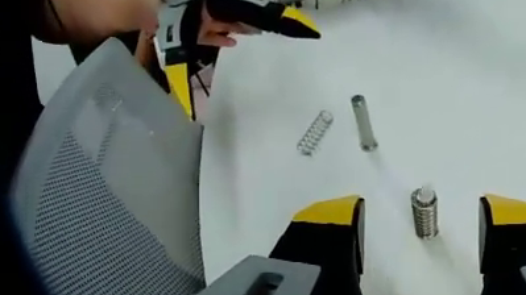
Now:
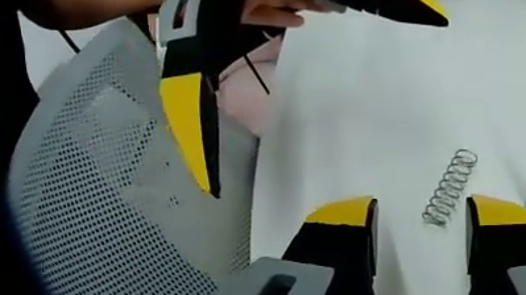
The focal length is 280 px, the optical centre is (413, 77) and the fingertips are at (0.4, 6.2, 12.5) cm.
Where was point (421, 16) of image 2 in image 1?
[304, 33]
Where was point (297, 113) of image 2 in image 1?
[232, 109]
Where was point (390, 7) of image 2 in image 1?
[286, 28]
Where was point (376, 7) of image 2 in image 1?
[278, 29]
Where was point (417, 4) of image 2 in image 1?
[302, 26]
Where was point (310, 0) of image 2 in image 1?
[240, 27]
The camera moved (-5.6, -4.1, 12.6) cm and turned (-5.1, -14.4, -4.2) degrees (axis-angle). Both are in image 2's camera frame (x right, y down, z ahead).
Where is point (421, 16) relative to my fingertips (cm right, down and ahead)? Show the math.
Match in image 1: (304, 33)
Lens distortion: too large to triangulate
Estimated depth ≈ 17.1 cm
Right of the camera = (x - centre x) * depth / focal length = (421 - 413) * 17.1 / 280 = 0.5 cm
Down from the camera = (y - centre y) * depth / focal length = (16 - 77) * 17.1 / 280 = -3.7 cm
From the fingertips = (right, down, depth) - fingertips = (0.5, -3.7, 17.1) - (0.4, 6.2, 12.5) = (0.1, -9.9, 4.6) cm
Between the fingers? no
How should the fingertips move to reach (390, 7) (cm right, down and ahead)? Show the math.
Match in image 1: (286, 28)
Lens distortion: too large to triangulate
Estimated depth ≈ 16.8 cm
Right of the camera ≈ -1.4 cm
Down from the camera ≈ -4.4 cm
From the fingertips = (right, down, depth) - fingertips = (-1.4, -4.4, 16.8) - (0.4, 6.2, 12.5) = (-1.8, -10.6, 4.3) cm
Between the fingers? no
